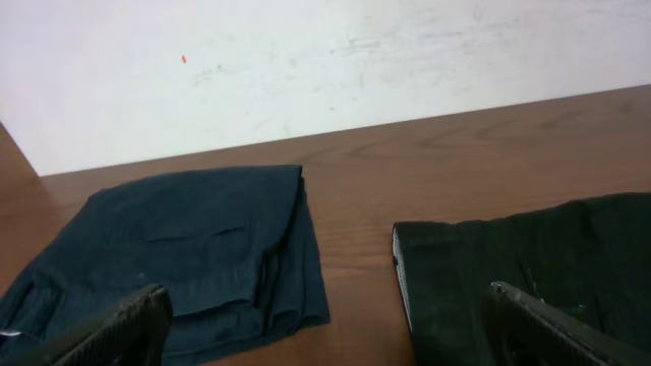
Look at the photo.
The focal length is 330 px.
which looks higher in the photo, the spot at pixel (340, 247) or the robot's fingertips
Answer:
In the photo, the spot at pixel (340, 247) appears higher than the robot's fingertips.
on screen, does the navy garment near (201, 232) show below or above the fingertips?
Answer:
The navy garment near (201, 232) appears above the fingertips in the image.
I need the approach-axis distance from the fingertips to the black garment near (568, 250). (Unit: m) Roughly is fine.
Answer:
Something like 0.16 m.
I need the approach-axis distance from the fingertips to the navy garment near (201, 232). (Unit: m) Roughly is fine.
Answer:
Something like 0.19 m.
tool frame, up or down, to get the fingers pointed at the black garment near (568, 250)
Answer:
Move the gripper down.
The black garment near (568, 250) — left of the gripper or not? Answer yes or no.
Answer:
No.
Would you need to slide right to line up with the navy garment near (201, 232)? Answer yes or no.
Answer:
No.
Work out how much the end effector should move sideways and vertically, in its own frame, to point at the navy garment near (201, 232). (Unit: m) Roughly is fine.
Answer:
Move the gripper 0.12 m left and 0.11 m down.
